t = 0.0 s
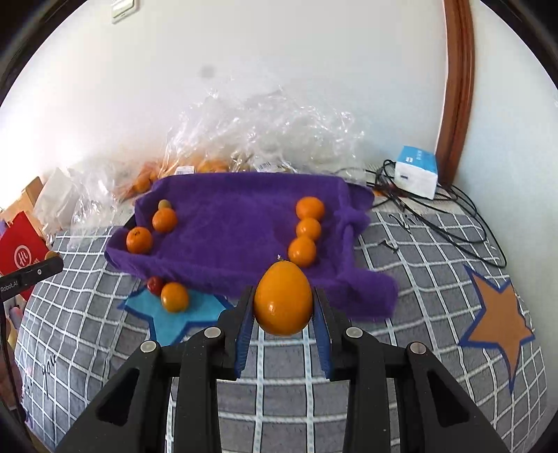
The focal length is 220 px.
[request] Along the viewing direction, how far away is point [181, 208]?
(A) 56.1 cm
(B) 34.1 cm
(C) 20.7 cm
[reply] B
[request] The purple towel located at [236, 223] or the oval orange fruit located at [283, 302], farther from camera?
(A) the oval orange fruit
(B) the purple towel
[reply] B
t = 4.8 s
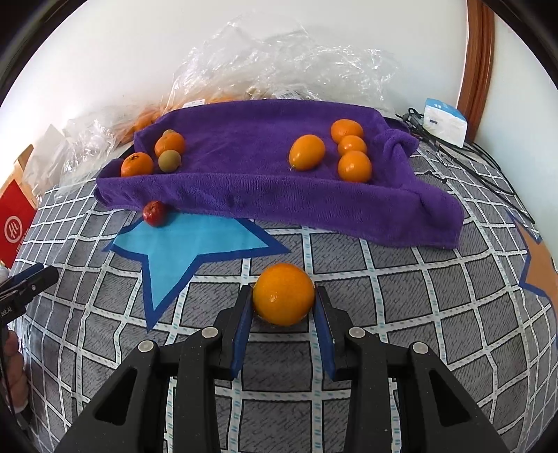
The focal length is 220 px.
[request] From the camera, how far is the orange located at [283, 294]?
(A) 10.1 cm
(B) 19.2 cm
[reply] A
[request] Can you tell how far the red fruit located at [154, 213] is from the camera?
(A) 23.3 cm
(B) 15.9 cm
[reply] B
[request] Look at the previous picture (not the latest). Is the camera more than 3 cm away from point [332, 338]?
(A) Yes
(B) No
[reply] A
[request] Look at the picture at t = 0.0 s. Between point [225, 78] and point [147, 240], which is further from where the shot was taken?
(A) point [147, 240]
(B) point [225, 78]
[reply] B
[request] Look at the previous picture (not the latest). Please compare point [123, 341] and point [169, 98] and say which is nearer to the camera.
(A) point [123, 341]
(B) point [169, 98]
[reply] A
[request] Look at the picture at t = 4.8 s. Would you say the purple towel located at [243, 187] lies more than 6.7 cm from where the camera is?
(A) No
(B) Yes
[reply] B
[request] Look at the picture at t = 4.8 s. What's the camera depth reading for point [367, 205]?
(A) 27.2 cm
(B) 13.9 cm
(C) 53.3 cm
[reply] B
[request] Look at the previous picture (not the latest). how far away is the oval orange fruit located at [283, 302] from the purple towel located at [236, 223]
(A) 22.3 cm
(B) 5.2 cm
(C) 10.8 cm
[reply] A
